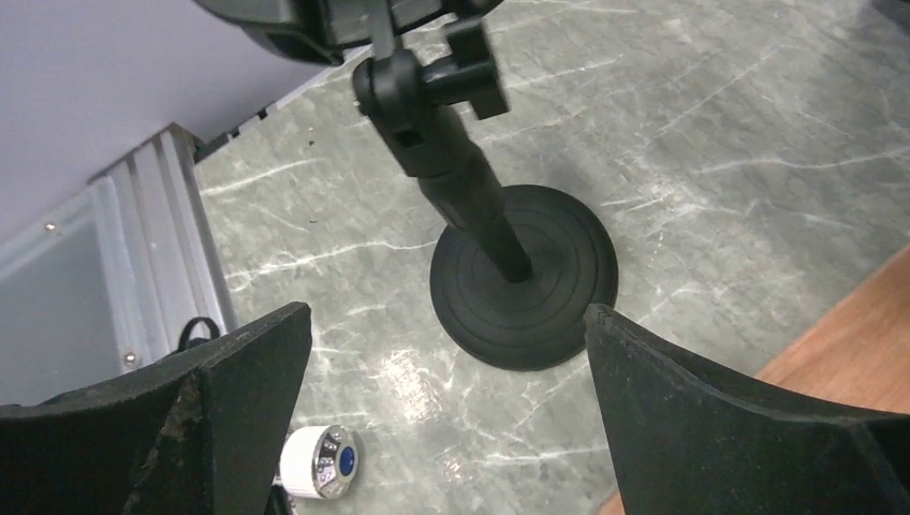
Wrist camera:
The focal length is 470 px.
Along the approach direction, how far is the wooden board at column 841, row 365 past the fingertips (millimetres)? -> 17 millimeters
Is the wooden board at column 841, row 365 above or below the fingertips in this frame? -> below
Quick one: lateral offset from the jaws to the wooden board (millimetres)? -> 180 millimeters right
